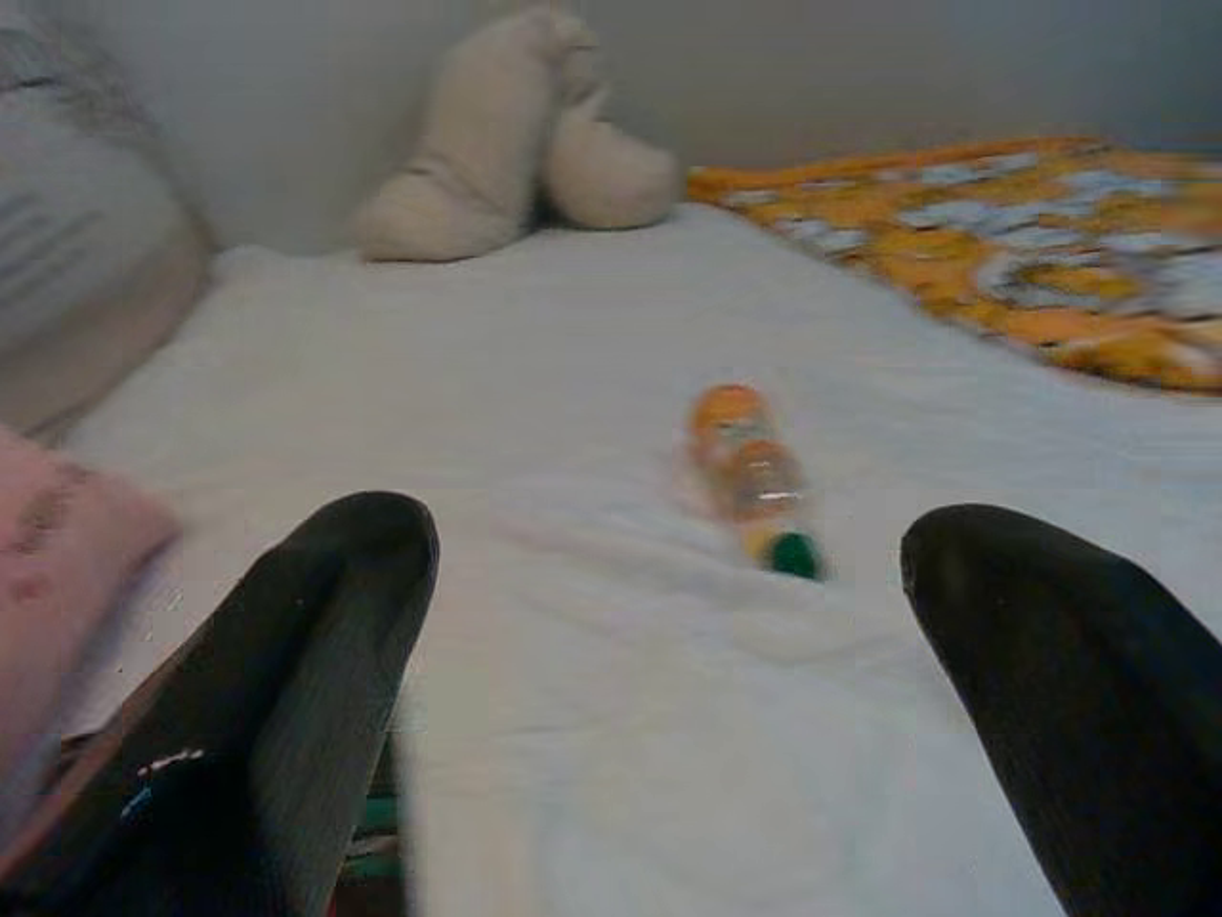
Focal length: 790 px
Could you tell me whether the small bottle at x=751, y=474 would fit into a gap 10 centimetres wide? yes
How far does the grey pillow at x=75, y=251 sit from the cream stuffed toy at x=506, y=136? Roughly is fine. 55 centimetres
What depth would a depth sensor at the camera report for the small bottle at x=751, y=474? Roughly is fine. 50 centimetres
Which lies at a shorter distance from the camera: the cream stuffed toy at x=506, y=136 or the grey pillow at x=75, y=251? the grey pillow
